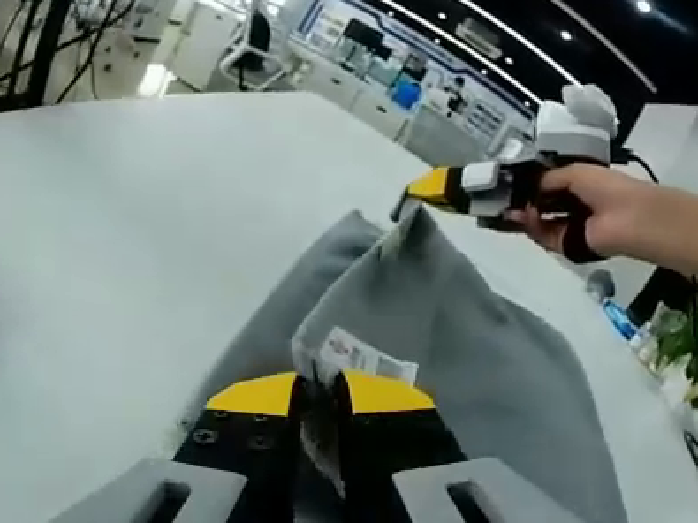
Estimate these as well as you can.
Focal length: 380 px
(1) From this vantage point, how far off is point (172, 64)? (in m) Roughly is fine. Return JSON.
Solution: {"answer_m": 2.9}
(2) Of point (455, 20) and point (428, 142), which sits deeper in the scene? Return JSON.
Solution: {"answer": "point (455, 20)"}
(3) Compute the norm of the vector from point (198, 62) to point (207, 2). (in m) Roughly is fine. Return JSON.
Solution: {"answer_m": 0.7}
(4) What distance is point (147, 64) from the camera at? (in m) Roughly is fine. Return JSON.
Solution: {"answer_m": 2.7}
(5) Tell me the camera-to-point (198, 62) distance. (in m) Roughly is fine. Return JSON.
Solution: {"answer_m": 2.8}
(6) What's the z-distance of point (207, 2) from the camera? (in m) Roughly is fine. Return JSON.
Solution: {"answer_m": 2.7}
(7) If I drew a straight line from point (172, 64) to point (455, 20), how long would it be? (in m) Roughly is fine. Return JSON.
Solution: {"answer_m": 4.8}
